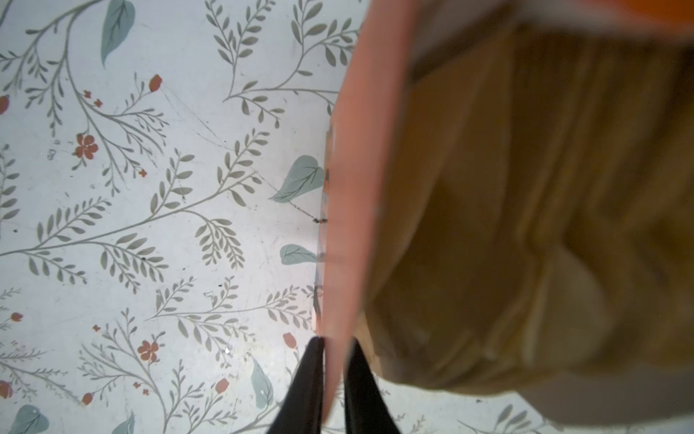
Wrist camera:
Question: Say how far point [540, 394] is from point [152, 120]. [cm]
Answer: About 26.4 cm.

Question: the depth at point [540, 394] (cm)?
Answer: 14.3 cm, roughly.

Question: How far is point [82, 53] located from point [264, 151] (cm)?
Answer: Around 10.5 cm.

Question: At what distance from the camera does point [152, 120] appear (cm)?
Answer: Close to 13.0 cm.

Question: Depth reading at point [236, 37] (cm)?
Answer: Around 12.4 cm.

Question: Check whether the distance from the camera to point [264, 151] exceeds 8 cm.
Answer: Yep

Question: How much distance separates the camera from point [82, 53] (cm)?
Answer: Roughly 12.6 cm.

